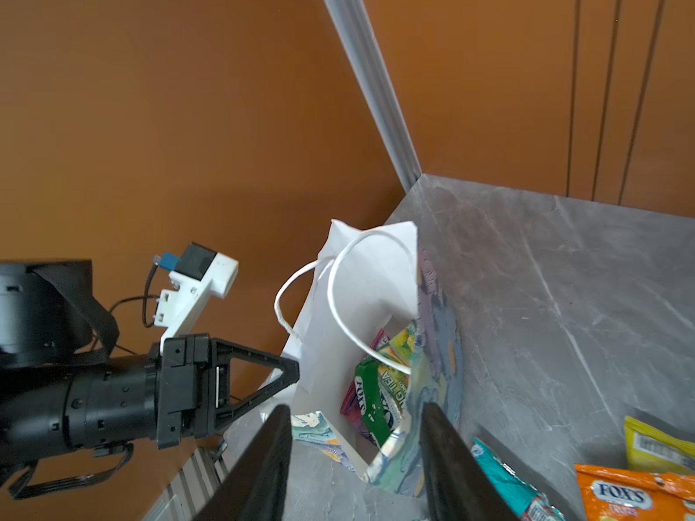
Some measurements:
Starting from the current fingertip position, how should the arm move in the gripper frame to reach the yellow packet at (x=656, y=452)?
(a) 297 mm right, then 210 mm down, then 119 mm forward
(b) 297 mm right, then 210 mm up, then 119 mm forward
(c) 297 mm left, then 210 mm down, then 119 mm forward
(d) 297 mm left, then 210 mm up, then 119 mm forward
(a) 297 mm right, then 210 mm down, then 119 mm forward
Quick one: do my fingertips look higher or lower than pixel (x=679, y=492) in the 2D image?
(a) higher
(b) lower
(a) higher
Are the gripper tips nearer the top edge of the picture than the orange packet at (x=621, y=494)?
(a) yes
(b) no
(a) yes
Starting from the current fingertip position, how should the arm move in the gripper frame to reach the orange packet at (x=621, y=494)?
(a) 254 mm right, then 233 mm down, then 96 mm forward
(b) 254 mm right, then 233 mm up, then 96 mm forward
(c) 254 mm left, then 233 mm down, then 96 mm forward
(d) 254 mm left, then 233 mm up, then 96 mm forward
(a) 254 mm right, then 233 mm down, then 96 mm forward
